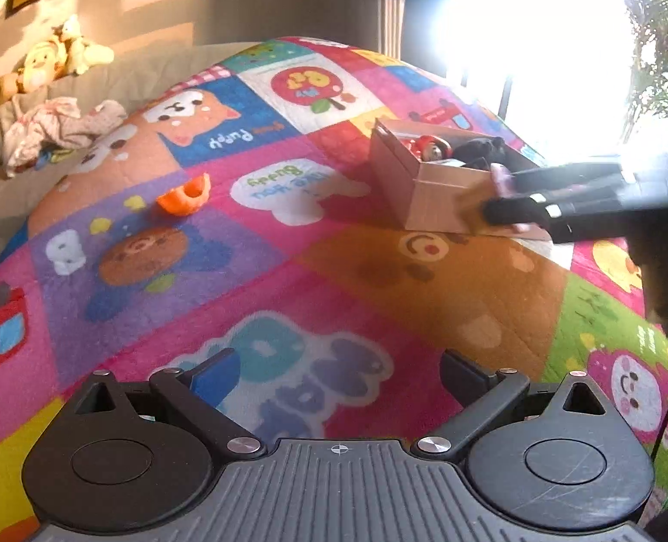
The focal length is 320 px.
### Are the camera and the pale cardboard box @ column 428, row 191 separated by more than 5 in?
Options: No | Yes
Yes

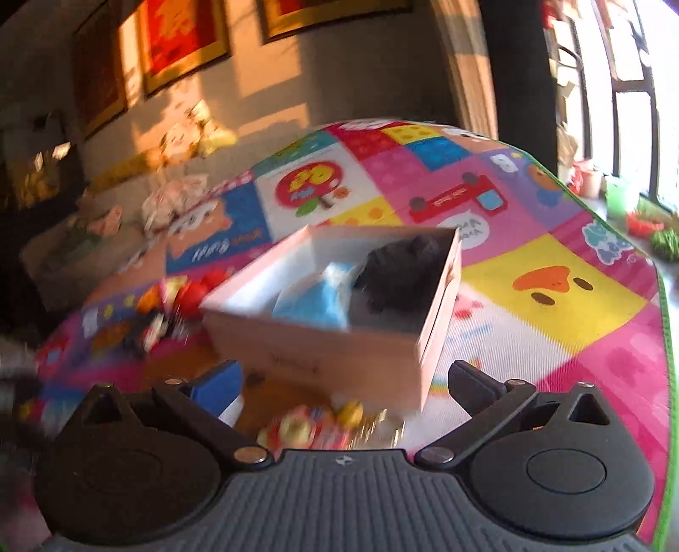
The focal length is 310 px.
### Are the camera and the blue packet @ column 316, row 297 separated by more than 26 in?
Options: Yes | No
No

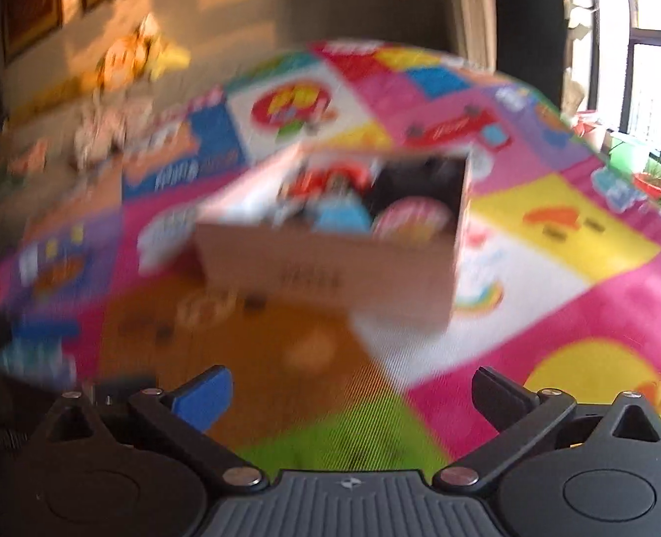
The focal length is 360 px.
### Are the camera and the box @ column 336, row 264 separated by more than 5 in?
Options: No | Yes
Yes

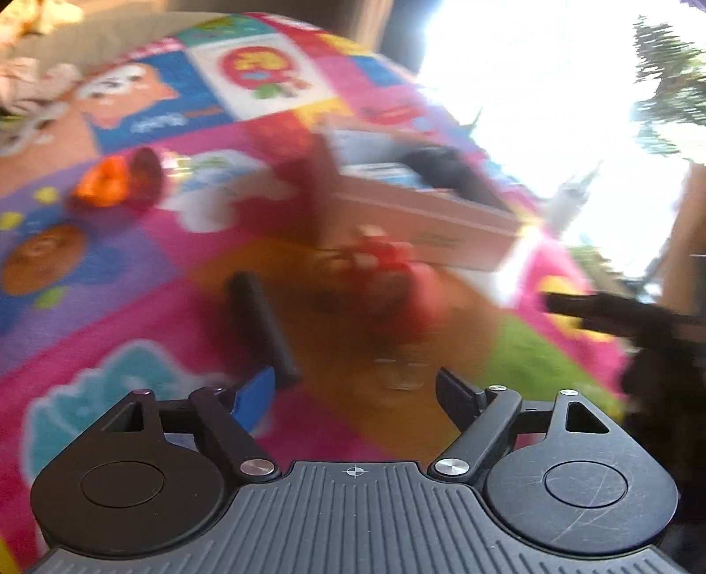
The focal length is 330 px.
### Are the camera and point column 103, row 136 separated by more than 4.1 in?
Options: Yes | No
Yes

